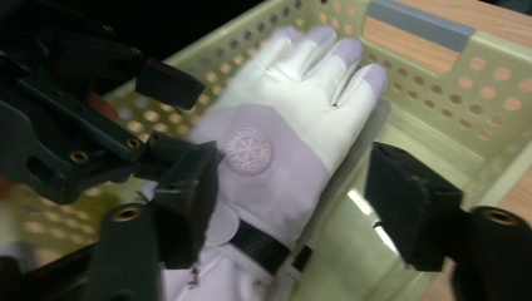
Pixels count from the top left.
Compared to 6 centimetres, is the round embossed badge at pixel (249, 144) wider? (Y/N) N
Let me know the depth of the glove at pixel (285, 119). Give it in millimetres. around 175 millimetres
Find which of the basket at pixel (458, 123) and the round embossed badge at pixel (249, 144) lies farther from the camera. the basket
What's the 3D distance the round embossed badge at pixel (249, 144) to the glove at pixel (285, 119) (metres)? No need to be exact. around 0.03 metres
